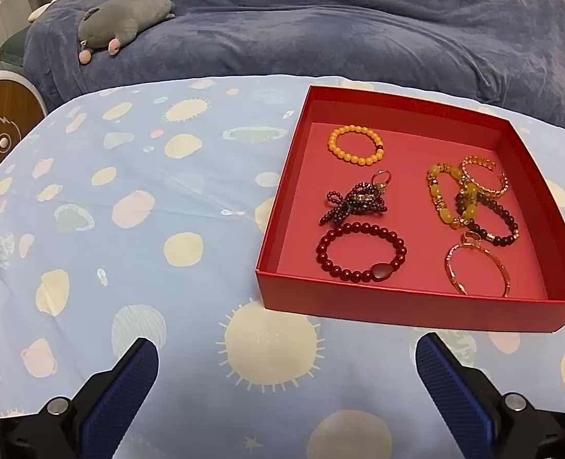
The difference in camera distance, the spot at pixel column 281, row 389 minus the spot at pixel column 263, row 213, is -9.5 centimeters.
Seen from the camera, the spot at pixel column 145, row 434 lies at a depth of 15.6 centimeters.
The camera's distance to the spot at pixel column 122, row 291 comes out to 22.5 centimeters.
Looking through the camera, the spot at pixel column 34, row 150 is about 39.7 centimeters away.
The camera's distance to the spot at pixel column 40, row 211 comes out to 29.6 centimeters.
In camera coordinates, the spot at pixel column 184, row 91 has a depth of 44.9 centimeters.
